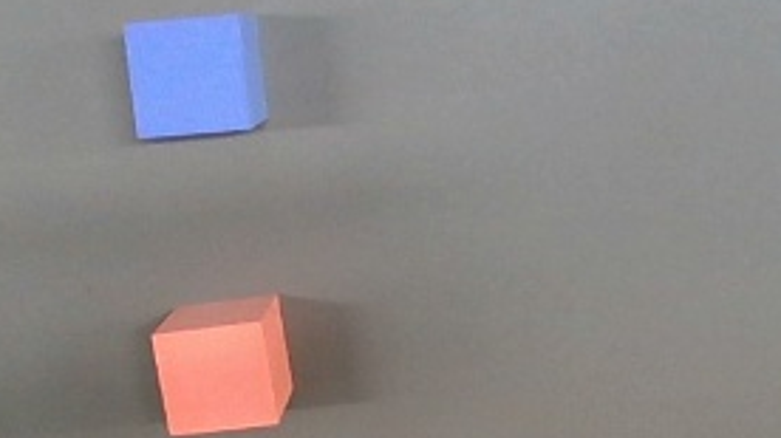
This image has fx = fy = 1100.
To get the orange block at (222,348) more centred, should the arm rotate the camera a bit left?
yes
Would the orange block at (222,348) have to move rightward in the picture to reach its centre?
yes
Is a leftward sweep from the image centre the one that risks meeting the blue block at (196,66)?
yes
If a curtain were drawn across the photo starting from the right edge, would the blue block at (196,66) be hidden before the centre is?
no
